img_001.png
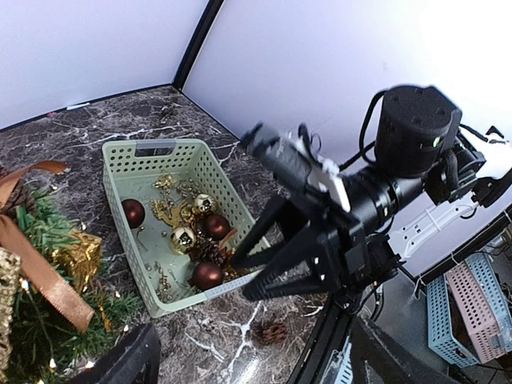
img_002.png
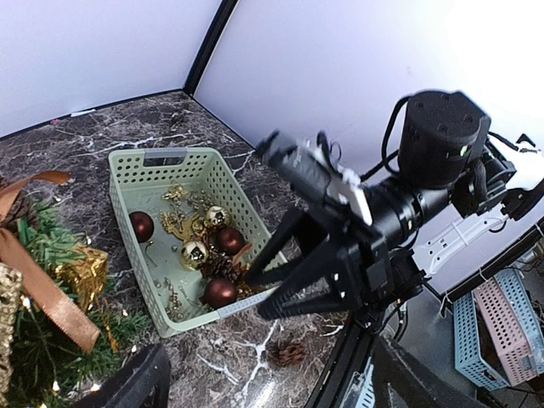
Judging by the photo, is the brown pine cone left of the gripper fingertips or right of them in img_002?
left
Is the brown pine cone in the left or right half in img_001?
left
